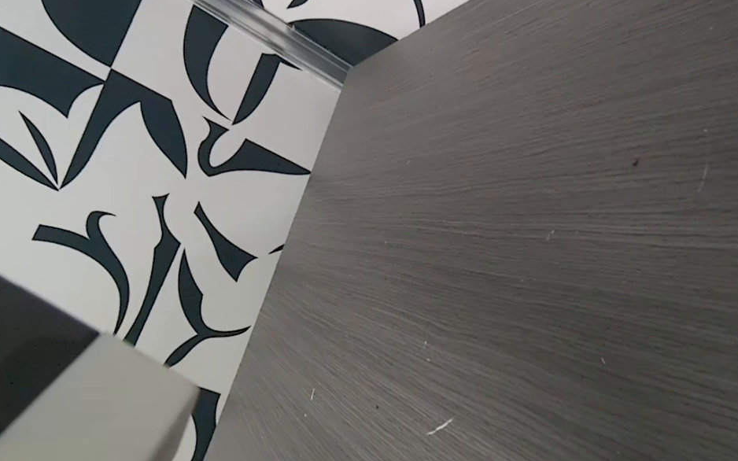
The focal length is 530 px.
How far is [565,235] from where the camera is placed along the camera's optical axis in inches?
11.50

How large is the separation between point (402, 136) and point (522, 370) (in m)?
0.299

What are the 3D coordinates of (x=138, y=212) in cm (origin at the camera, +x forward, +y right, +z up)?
(66.9, -29.6, 2.3)

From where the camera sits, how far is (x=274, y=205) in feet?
2.445

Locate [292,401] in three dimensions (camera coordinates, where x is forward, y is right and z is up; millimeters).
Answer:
(506, -74, -150)

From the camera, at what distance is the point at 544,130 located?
1.115 feet

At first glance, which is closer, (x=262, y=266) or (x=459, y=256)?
(x=459, y=256)

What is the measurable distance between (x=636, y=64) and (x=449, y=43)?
25.2 cm

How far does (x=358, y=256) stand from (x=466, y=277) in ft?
0.563

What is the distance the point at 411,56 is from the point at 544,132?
296mm

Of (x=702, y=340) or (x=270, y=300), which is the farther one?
(x=270, y=300)

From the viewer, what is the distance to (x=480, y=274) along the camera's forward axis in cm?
34.2

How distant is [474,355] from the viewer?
0.318 m

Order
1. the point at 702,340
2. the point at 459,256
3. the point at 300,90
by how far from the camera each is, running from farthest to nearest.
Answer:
1. the point at 300,90
2. the point at 459,256
3. the point at 702,340

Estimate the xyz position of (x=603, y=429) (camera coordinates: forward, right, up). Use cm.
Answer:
(23.3, 10.1, -8.0)

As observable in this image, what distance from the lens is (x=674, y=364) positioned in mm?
217

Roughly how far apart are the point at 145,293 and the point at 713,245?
0.632 meters

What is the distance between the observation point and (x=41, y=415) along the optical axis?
79 mm

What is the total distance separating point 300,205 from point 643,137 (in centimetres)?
50.2

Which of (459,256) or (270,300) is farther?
(270,300)

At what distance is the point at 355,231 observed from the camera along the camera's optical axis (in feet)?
1.769

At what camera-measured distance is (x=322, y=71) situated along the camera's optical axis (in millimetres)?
752

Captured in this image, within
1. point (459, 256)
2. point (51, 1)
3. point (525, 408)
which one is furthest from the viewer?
point (51, 1)
